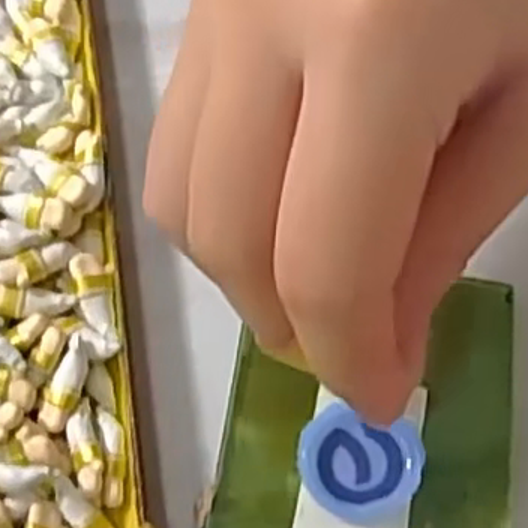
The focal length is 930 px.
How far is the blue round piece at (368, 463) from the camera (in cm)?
20.7
